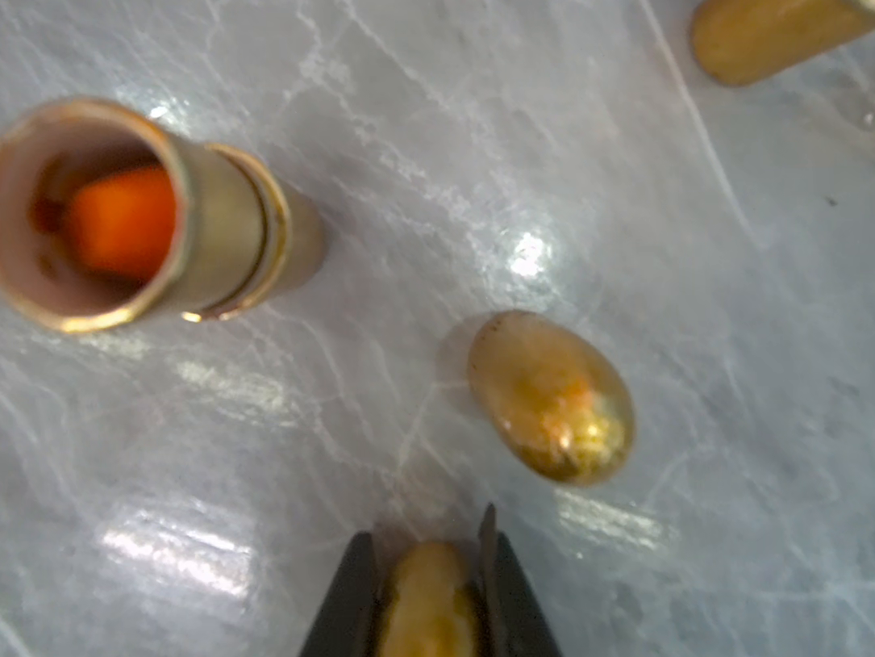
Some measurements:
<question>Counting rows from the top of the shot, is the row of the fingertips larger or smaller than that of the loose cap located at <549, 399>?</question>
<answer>larger</answer>
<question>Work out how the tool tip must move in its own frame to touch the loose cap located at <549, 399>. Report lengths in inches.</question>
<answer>right 0.5 in, up 1.7 in, back 0.4 in</answer>
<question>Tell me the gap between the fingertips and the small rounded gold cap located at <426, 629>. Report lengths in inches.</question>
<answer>0.7 in</answer>
